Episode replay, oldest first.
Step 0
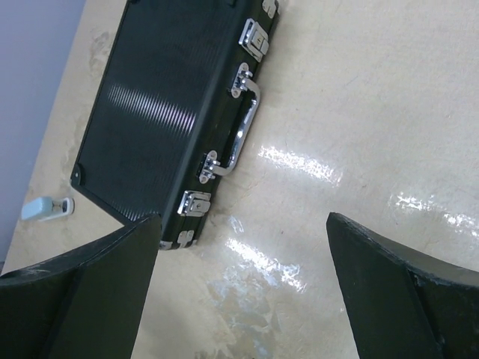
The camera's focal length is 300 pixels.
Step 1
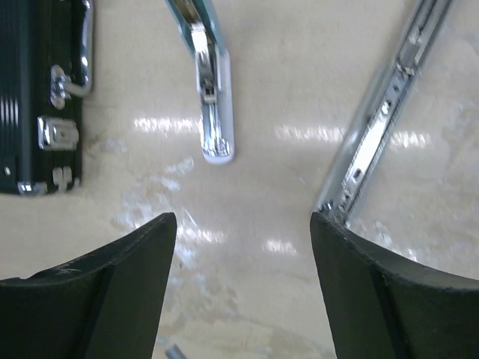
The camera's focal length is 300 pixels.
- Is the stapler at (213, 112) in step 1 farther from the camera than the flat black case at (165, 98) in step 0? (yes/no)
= No
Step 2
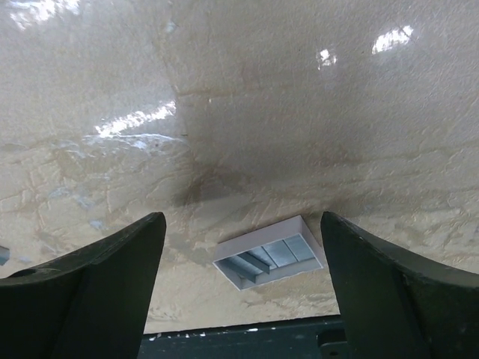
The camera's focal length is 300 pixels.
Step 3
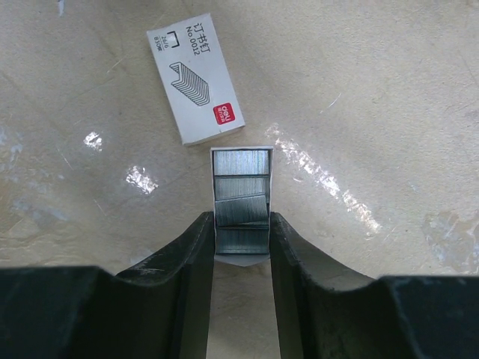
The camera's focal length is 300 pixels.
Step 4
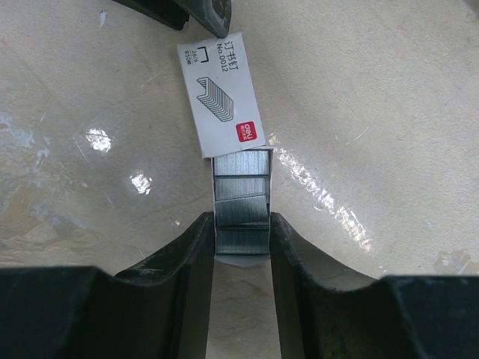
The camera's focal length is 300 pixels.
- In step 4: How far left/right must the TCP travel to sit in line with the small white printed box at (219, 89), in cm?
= 1.1 left
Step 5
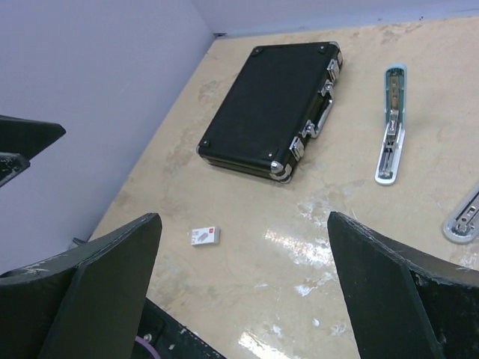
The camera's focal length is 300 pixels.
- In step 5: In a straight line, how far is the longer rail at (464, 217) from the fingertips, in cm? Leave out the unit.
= 37.0
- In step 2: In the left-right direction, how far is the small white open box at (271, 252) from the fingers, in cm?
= 1.6 right
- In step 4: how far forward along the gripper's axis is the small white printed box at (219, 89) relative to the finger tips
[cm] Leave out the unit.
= 4.4
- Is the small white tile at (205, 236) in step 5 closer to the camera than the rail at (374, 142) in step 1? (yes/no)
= No
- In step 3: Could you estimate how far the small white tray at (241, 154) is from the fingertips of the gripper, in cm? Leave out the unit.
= 3.3
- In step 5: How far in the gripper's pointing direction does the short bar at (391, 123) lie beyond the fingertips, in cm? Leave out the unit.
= 28.1
